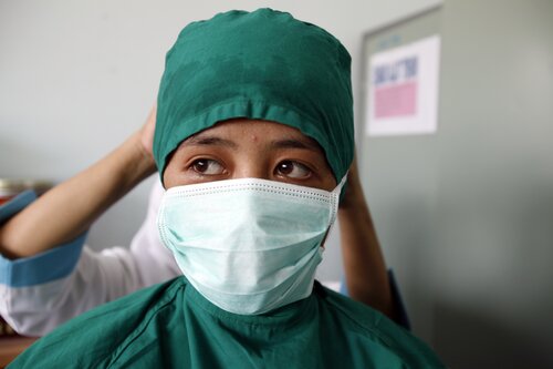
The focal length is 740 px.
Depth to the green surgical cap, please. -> ~67.8cm.
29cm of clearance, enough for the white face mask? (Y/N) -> Y.
